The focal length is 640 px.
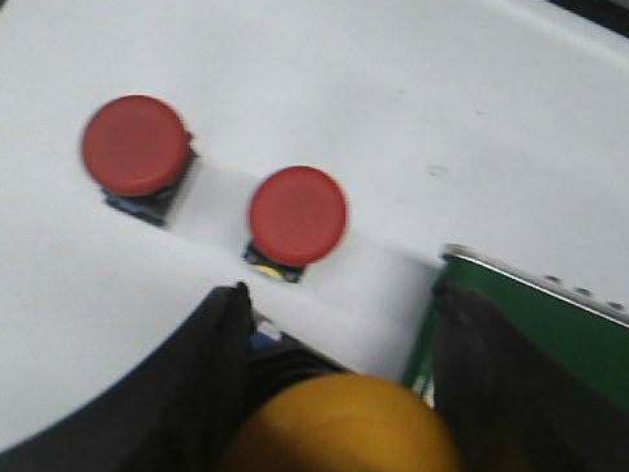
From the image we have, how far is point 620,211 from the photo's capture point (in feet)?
1.084

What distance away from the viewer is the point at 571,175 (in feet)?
1.085

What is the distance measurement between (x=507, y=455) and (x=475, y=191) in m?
0.247

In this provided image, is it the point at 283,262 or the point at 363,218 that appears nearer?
the point at 283,262

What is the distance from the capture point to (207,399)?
0.098 m

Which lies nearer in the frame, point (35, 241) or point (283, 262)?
point (283, 262)

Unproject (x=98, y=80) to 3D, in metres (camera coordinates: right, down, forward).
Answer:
(-0.105, -0.076, 0.312)

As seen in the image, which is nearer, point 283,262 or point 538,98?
point 283,262

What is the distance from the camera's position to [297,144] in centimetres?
31.8

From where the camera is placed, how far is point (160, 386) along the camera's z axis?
8.7cm

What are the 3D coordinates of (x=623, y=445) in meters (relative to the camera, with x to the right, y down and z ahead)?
(0.034, 0.023, 0.072)

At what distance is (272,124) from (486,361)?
237 mm

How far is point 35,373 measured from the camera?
0.291 m

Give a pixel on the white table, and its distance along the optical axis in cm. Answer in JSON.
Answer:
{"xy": [447, 82], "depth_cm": 33.1}

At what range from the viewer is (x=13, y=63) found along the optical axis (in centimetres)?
30.8

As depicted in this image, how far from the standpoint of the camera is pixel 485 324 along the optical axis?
10.7 cm

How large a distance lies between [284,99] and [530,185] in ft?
0.443
